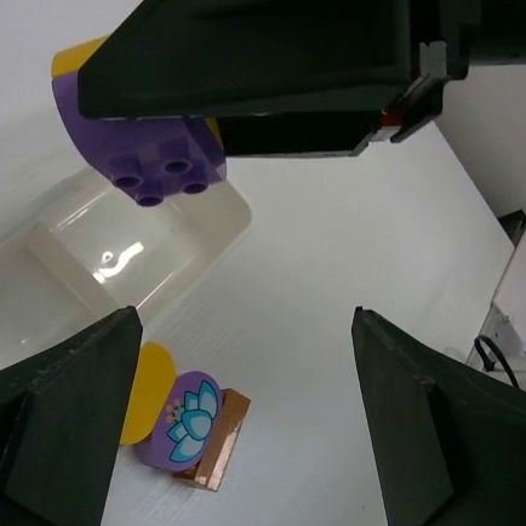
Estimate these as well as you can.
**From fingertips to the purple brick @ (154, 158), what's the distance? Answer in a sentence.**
The gap between the jaw tips and the purple brick @ (154, 158) is about 56 millimetres.

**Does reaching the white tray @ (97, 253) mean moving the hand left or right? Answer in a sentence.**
To grasp the white tray, the jaws have to slide left.

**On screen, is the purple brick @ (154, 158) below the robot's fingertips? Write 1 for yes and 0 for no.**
0.

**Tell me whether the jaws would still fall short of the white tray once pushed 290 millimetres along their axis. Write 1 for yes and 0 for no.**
0

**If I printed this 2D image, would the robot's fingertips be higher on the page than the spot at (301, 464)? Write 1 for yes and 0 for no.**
1.

